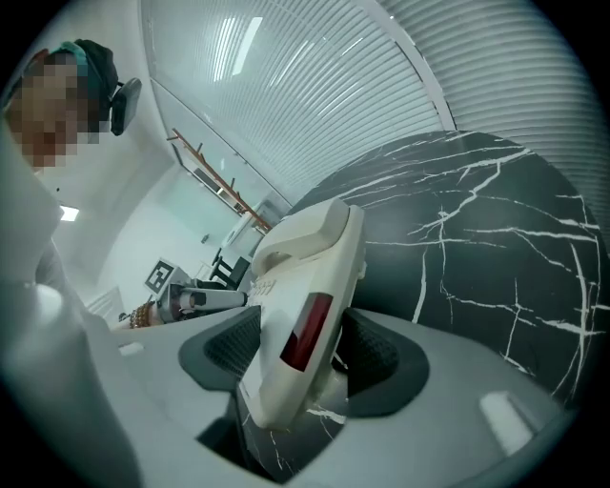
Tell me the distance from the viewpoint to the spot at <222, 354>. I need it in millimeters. approx. 53 millimeters
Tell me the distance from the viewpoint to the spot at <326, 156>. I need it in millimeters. approx. 602 millimeters
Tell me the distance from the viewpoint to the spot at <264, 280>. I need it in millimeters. approx. 138 millimeters
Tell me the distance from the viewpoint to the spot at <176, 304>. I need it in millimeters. approx. 153 millimeters
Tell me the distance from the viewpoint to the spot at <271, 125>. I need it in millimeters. approx. 592 millimeters
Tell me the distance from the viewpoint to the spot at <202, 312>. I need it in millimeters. approx. 165 millimeters
